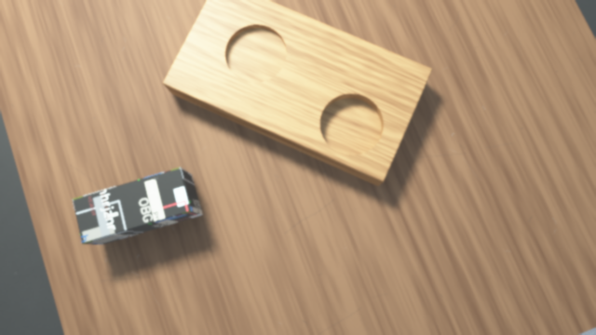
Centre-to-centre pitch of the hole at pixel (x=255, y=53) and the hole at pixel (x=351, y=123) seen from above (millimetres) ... 77
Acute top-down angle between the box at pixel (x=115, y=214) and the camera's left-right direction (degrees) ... 17
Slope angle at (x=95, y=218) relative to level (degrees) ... 0
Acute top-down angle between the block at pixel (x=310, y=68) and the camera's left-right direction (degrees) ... 25
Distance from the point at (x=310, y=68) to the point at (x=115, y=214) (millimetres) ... 149
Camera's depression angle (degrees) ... 80
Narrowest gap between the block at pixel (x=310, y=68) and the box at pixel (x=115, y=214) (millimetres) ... 44
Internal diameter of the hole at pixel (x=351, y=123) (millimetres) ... 40
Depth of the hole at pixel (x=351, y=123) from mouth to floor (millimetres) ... 9
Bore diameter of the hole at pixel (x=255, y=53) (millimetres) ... 40
